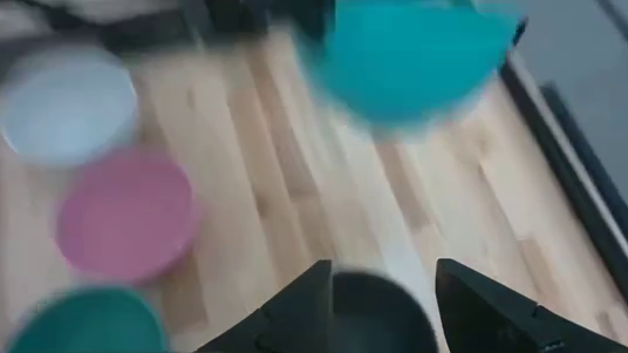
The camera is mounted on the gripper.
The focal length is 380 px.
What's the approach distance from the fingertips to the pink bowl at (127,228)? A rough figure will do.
32 cm.
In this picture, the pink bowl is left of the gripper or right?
Left.
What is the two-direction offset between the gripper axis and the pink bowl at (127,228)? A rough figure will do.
Left by 27 cm and down by 13 cm.
